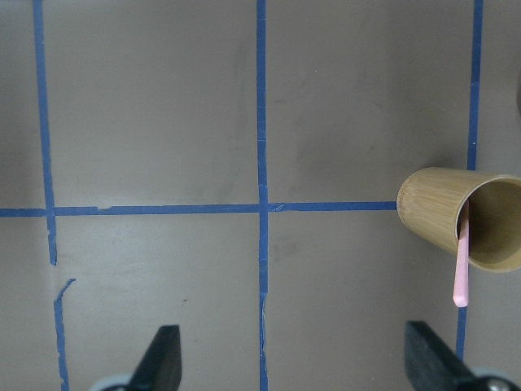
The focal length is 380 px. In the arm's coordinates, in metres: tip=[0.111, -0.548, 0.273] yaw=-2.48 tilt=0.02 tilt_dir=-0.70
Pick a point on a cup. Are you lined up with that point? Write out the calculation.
Cup: at (433, 195)
Spot straight below the gripper: (274, 228)
Error right in the picture ~ 0.147 m
Error up in the picture ~ 0.043 m
Picture right, in the arm's axes = (cos(yaw), sin(yaw)) = (cos(-2.48), sin(-2.48)) = (-0.789, -0.614)
Picture up, in the arm's axes = (-sin(yaw), cos(yaw)) = (0.614, -0.789)
Move = error right * picture right + error up * picture up = 0.147 * (-0.789, -0.614) + 0.043 * (0.614, -0.789) = (-0.090, -0.124) m
Target = tip + move = (0.111, -0.548) + (-0.090, -0.124) = (0.021, -0.672) m
Length of the move = sqrt((-0.090)**2 + (-0.124)**2) = 0.153 m
Lined up (within 0.02 m)? 0.153 >= 0.02, so no
